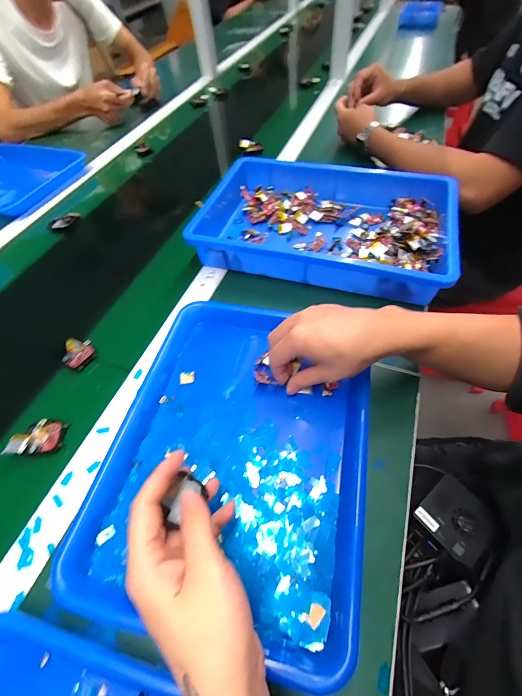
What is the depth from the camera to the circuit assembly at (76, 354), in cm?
42.1
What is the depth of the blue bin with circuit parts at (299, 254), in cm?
51.0
